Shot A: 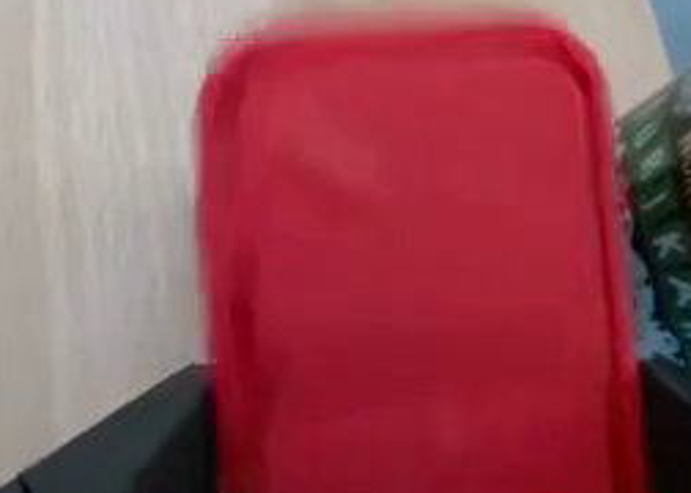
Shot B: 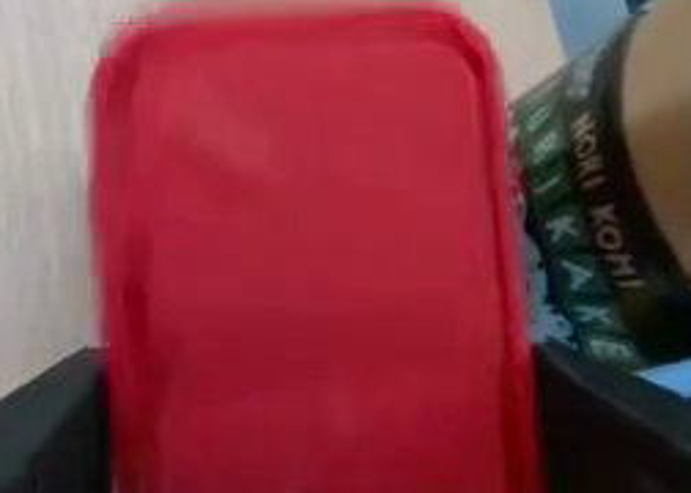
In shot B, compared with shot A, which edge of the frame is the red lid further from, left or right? right
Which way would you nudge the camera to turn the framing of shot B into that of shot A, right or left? left
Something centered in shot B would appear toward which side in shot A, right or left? right
